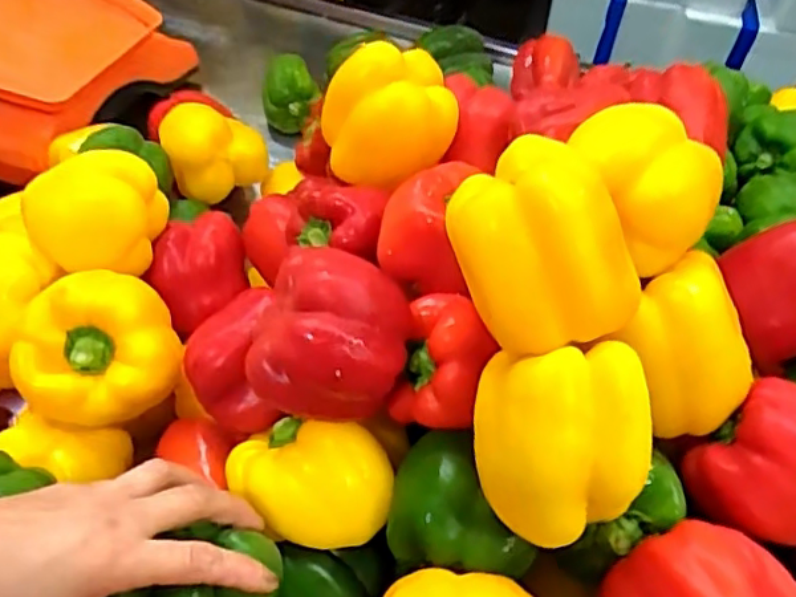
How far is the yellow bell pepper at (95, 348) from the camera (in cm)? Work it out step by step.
Edges: (10, 348), (182, 348)
Actual size ≈ 11.4 cm
Apparent size = 182 - 10 = 172 px
Focal length ≈ 740 px
Distance from the camera = focal length · actual size / apparent size = 740 · 11.4 / 172 = 49.0 cm
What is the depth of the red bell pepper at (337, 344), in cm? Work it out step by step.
Edges: (330, 247), (330, 420)
Actual size ≈ 10.0 cm
Apparent size = 420 - 247 = 173 px
Distance from the camera = focal length · actual size / apparent size = 740 · 10.0 / 173 = 42.8 cm
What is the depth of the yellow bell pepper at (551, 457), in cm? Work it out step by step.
Edges: (563, 347), (563, 547)
Actual size ≈ 10.3 cm
Apparent size = 547 - 347 = 200 px
Distance from the camera = focal length · actual size / apparent size = 740 · 10.3 / 200 = 38.1 cm
